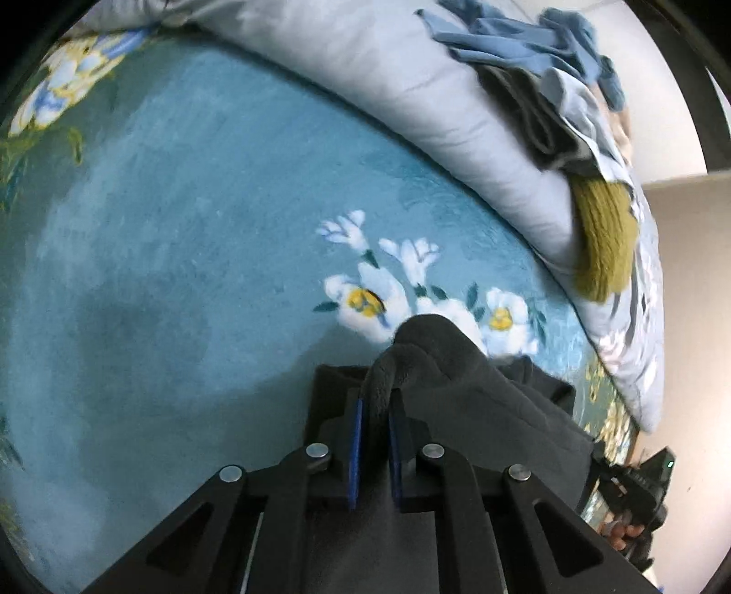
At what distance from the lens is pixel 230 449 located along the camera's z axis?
0.440 ft

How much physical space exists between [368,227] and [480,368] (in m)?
0.113

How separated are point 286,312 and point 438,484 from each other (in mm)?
120

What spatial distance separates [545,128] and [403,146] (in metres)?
0.146

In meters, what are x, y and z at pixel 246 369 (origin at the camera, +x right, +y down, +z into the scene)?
(-0.066, 0.029, 0.142)

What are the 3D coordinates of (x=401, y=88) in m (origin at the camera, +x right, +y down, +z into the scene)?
(0.025, -0.169, 0.157)

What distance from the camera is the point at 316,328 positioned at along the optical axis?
16.1cm

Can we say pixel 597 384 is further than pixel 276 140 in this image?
Yes

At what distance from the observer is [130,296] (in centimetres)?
11.3

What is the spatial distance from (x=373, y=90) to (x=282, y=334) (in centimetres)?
18.4

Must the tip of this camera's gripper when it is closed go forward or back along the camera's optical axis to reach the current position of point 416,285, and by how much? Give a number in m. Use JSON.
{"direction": "forward", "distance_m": 0.060}

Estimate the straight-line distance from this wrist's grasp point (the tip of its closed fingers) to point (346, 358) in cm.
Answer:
4.0

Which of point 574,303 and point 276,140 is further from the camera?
point 574,303

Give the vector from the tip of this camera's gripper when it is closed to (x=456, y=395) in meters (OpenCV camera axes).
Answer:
(0.050, 0.009, 0.016)

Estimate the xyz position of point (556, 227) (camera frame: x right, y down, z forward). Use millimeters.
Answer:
(189, -89, 225)

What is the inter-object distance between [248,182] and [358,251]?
0.083 metres

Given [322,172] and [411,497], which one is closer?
[411,497]

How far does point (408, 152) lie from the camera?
0.634 feet

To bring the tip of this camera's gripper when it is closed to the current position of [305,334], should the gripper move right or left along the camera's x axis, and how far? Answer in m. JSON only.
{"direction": "left", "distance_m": 0.035}

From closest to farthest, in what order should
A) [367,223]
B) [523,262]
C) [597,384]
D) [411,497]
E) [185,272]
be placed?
[411,497] < [185,272] < [367,223] < [523,262] < [597,384]

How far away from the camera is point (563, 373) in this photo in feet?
0.938

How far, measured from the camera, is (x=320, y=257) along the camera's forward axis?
163 millimetres

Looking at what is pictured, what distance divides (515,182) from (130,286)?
0.293m

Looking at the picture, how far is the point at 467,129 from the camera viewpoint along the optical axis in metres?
0.178

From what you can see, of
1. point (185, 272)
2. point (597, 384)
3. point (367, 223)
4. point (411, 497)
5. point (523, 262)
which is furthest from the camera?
point (597, 384)

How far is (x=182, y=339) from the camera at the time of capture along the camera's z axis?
0.418 feet

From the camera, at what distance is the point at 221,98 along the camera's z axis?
13.1 cm
